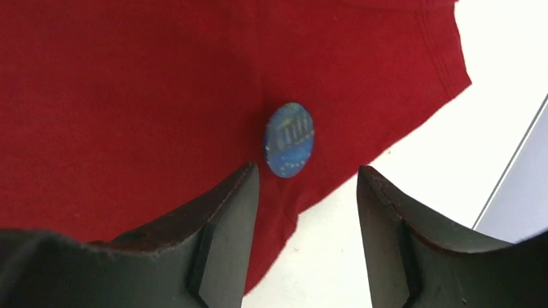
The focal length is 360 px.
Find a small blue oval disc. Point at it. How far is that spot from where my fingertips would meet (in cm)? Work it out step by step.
Where the fingertips would meet: pixel (306, 167), depth ≈ 14.9 cm
Small blue oval disc: pixel (289, 138), depth ≈ 20.1 cm
Ahead = object depth - fingertip depth = 20.1 - 14.9 = 5.2 cm
Right of the fingertips ≈ -1.1 cm
Down from the fingertips ≈ -1.0 cm
Straight-line distance = √(ahead² + right² + down²) = √(5.2² + (-1.1)² + (-1.0)²) = 5.4 cm
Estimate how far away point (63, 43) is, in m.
0.14
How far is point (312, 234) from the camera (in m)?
0.26
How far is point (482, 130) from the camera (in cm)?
32.7
